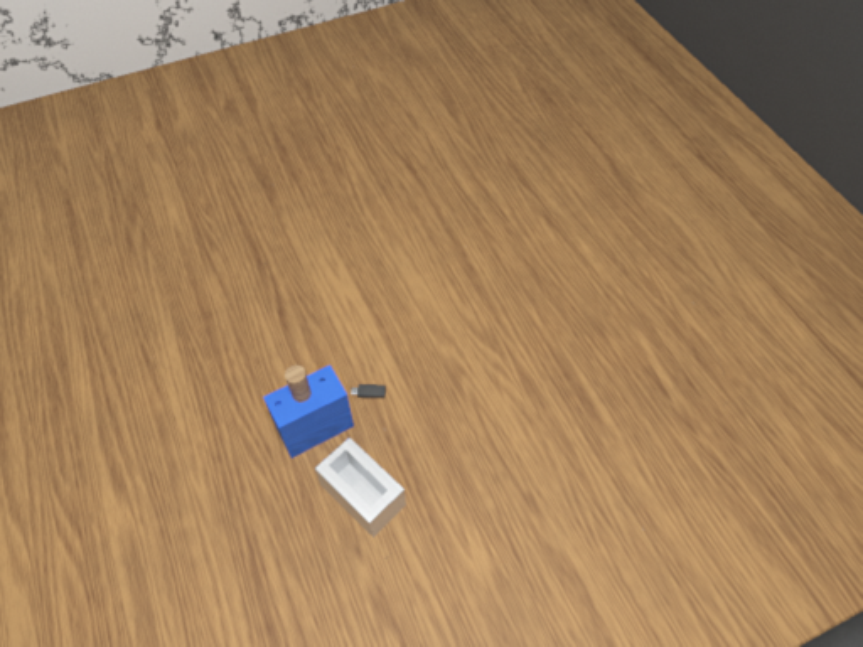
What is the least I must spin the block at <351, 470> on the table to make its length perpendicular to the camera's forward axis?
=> 44 deg.
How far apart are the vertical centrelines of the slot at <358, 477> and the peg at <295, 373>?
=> 9 cm.
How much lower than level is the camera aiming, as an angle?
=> 56 deg.
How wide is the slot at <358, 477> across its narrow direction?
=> 2 cm.
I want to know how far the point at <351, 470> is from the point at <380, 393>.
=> 9 cm.
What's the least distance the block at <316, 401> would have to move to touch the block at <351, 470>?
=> 3 cm.
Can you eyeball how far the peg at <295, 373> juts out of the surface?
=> 4 cm.
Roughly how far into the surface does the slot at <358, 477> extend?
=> 3 cm.
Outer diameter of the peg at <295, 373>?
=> 2 cm.
